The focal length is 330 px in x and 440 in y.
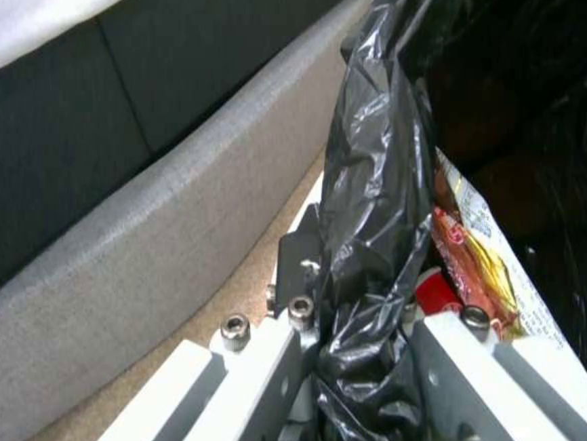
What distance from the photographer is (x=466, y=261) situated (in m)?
0.169

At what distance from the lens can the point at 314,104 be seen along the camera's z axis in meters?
0.536

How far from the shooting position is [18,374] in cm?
34.0

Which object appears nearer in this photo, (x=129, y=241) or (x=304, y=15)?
(x=129, y=241)

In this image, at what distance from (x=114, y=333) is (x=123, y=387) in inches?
2.90

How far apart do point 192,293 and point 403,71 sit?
0.405 meters

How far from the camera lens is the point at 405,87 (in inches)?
3.78

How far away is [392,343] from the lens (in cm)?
9.0

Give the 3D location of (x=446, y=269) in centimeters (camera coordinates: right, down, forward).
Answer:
(7.9, 1.9, 17.2)

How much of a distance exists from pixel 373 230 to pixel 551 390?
45 mm

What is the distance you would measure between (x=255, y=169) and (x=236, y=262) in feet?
0.375

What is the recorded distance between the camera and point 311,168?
607 millimetres

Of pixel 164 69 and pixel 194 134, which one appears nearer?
pixel 164 69

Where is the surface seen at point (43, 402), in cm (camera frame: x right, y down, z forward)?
(-29.7, 16.2, 38.1)

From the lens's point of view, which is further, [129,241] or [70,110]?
[129,241]

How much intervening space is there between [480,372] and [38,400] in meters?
0.474

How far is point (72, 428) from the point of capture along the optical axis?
16.02 inches

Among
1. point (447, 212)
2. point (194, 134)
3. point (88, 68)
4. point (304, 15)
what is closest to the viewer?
point (447, 212)

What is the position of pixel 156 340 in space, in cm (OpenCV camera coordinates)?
(-18.8, 12.4, 44.6)

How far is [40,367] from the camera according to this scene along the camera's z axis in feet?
1.158

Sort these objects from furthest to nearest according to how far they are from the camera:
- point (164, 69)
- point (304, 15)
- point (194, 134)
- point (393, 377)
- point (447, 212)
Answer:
point (304, 15), point (194, 134), point (164, 69), point (447, 212), point (393, 377)

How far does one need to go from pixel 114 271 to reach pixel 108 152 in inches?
3.77

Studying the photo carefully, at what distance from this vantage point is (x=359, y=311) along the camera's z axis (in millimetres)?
92
